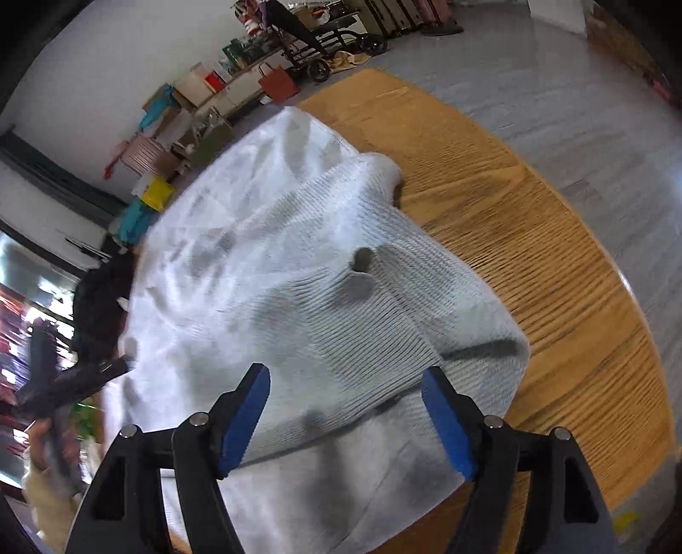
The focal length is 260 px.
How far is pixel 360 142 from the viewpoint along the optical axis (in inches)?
11.48

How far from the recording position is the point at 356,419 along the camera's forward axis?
0.160m

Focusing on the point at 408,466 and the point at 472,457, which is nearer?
the point at 472,457

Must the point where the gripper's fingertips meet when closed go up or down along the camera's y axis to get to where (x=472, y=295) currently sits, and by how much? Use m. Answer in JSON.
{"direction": "up", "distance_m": 0.038}

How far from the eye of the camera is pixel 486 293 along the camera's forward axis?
14.3 centimetres

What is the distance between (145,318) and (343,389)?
16.77 inches

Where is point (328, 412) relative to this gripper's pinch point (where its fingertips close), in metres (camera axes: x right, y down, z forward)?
(-0.011, 0.039, 0.033)

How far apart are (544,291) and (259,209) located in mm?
320

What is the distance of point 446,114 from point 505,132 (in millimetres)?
772

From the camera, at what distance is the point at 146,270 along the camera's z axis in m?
0.459

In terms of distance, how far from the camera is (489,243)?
178 mm

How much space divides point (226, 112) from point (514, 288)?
2574mm

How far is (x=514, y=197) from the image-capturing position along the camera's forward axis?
0.179 metres

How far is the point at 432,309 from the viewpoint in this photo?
0.161 m

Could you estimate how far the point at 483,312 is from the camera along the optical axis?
14.1cm

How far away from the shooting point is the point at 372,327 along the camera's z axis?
174mm

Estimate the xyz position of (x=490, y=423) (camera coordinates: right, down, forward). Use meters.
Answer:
(0.050, 0.042, 0.071)

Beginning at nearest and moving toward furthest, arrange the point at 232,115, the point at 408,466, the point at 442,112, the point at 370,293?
the point at 408,466
the point at 370,293
the point at 442,112
the point at 232,115

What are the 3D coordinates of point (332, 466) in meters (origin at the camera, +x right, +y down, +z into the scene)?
(-0.007, 0.117, 0.155)

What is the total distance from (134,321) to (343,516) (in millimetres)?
524

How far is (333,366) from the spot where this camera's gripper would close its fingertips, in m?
0.050

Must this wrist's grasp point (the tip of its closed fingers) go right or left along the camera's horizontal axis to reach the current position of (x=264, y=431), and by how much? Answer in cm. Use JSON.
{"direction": "left", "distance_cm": 6.1}

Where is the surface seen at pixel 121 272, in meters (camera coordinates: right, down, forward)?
(-0.555, -0.066, 0.481)

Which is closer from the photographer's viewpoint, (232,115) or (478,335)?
(478,335)

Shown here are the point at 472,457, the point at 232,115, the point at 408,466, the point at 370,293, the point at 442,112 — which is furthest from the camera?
the point at 232,115

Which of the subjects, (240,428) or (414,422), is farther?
(414,422)

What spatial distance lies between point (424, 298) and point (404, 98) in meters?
0.320
